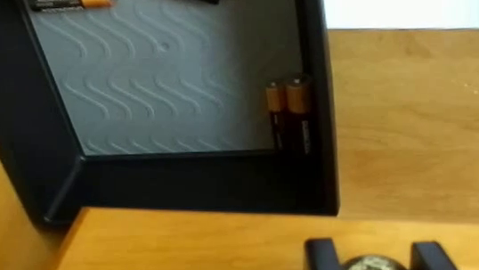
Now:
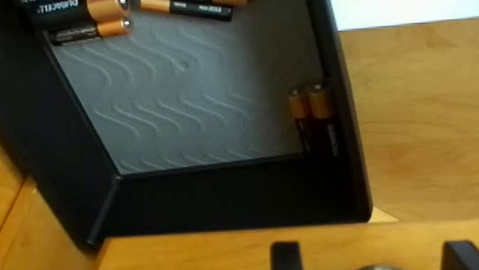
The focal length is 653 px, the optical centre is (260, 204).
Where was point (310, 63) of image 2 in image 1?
[290, 57]
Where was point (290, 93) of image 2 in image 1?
[268, 85]
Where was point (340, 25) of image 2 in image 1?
[328, 21]
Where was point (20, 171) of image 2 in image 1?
out of view
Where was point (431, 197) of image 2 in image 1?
[393, 208]
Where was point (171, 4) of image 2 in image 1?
out of view
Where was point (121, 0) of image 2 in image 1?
out of view
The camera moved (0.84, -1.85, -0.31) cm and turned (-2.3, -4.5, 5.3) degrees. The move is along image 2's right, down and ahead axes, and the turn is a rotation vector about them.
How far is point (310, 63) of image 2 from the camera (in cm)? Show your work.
Match in image 1: (290, 57)
Lens distortion: small
With the camera's turn undone = (290, 57) rotated by (2.3, 4.5, -5.3) degrees = (327, 24)
Shift in y = 24 − 63 = -39 px
Pixels from centre = 24 − 204 = -180 px
Depth = (focal length × move down − pixels from centre × move ahead) ÷ shift = (653 × (-1.85) − (-180) × (-0.31)) ÷ (-39) = (-1208.05 − 55.8) ÷ (-39) = -1263.85 ÷ (-39) = 32.4 cm
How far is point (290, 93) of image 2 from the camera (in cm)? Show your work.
Match in image 1: (268, 85)
Lens distortion: small
With the camera's turn undone = (268, 85) rotated by (2.3, 4.5, -5.3) degrees = (307, 55)
Shift in y = 55 − 93 = -38 px
Pixels from centre = 55 − 204 = -149 px
Depth = (focal length × move down − pixels from centre × move ahead) ÷ shift = (653 × (-1.85) − (-149) × (-0.31)) ÷ (-38) = (-1208.05 − 46.19) ÷ (-38) = -1254.24 ÷ (-38) = 33.0 cm
